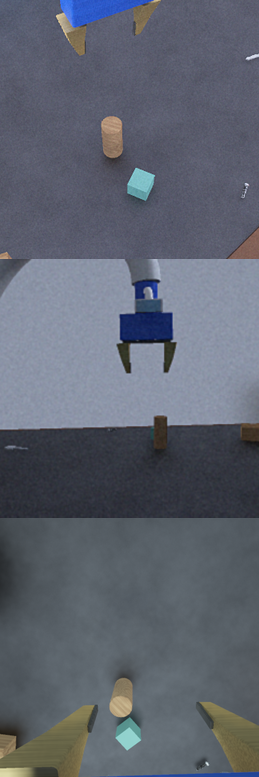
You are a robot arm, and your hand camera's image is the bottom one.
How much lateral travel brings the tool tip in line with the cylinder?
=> 21 millimetres left.
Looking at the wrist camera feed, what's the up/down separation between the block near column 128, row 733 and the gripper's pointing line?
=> 123 millimetres down.
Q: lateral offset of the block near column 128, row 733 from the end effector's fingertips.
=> 13 millimetres left.
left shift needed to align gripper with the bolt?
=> Nope.
